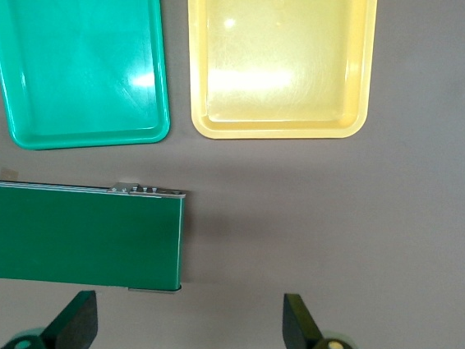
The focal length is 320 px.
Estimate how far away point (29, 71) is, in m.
0.497
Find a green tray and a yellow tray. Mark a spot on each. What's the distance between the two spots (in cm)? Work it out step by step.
Green tray: at (79, 52), depth ~ 49.0 cm
Yellow tray: at (282, 54), depth ~ 48.3 cm
Offset in the image plane ~ 31.3 cm
Depth offset = 49.0 - 48.3 = 0.7 cm
Distance = sqrt(offset in the image plane**2 + depth offset**2) = sqrt(31.3**2 + 0.7**2) = 31.3 cm
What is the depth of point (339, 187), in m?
0.525
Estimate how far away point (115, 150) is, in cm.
52.1
